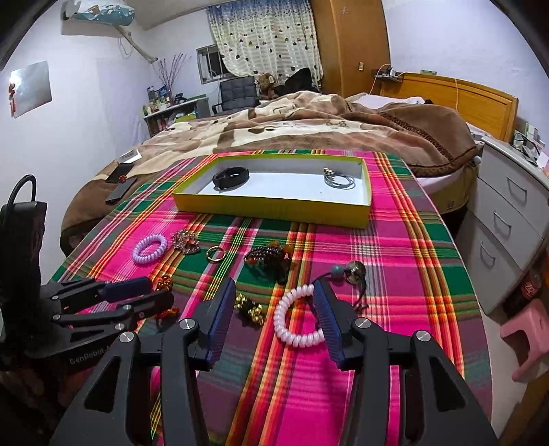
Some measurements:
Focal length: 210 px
What's the distance to the point at (307, 297) from the camera position, in centimeters?
=> 17.5 centimeters
Can you see whether the point at (349, 311) or the point at (315, 58) is farther from the camera?
=> the point at (315, 58)
What's the length of the vector from the point at (315, 58) to the point at (307, 297), in centimeters?
=> 281.4 centimeters
Which one is farther, camera-wise: the point at (215, 80) or the point at (205, 215)?
=> the point at (215, 80)
Range to the point at (310, 148), in centimeters?
=> 67.7 centimeters
Give me the direct distance from the point at (349, 311) to the point at (127, 112). (Unit: centimeters)
=> 263.3 centimeters
